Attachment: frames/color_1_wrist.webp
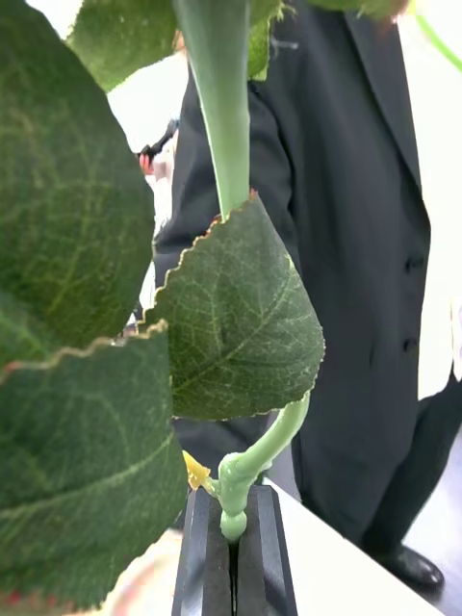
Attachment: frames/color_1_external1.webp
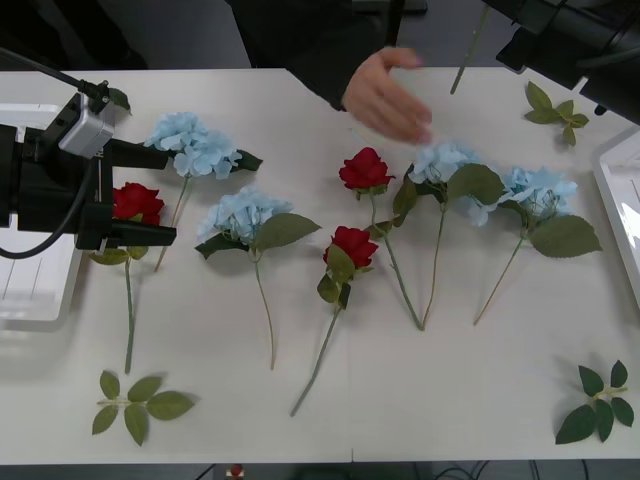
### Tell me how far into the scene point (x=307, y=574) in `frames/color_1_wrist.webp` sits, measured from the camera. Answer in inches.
18.2 in

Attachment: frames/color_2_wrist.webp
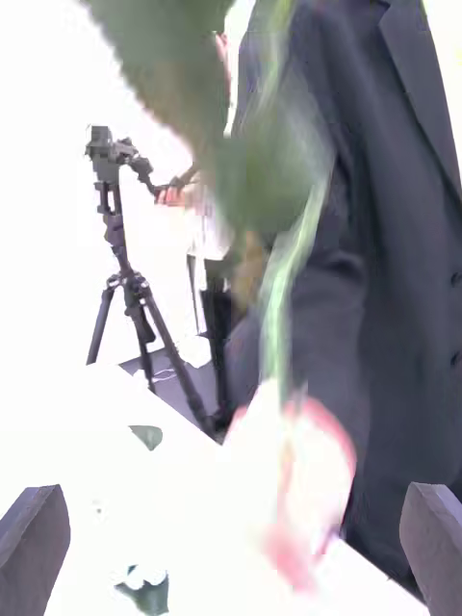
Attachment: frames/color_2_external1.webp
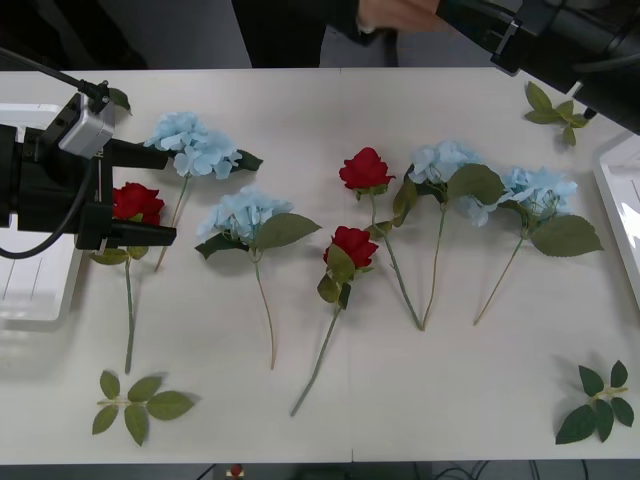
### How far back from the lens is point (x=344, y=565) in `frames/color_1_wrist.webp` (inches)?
18.4 in

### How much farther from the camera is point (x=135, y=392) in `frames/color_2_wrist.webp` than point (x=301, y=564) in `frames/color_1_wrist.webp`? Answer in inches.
19.0 in

